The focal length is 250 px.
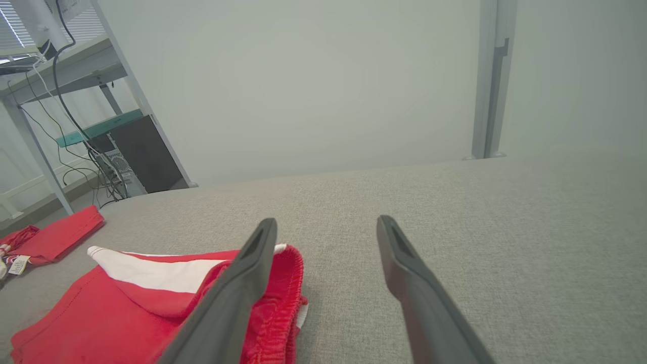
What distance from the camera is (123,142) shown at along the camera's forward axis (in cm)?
109.2

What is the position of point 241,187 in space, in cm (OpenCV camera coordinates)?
(-15.1, 1.3, 46.7)

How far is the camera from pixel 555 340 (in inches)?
6.01

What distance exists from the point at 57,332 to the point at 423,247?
1.217ft

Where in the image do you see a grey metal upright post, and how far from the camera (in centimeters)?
(488,81), 55.2 centimeters

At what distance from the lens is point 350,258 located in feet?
0.80

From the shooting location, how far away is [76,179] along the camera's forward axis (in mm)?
1403

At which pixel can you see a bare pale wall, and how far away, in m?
(303,76), 0.630 m

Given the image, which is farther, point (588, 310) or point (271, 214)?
point (271, 214)

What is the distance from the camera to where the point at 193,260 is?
0.861ft

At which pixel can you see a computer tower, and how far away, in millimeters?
(146, 157), 1183 millimeters

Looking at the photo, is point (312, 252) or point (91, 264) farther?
point (91, 264)

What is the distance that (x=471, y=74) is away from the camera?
0.55 metres

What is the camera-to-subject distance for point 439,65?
0.56 m

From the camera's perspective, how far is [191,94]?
71.8cm

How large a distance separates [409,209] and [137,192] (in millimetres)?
1304

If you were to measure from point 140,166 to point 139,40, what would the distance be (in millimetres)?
685

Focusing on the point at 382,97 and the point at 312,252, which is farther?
the point at 382,97

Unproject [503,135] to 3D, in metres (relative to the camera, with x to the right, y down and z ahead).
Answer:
(0.444, -0.111, 0.605)

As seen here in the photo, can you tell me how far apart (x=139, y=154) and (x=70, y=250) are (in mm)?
909
